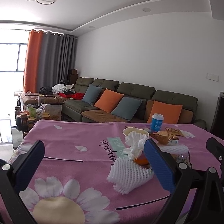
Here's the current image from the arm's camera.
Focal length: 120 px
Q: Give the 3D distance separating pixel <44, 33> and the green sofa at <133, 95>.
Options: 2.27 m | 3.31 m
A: 3.31 m
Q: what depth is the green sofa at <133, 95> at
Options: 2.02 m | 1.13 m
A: 2.02 m
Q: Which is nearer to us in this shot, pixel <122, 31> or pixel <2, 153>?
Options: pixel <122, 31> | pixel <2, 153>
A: pixel <2, 153>
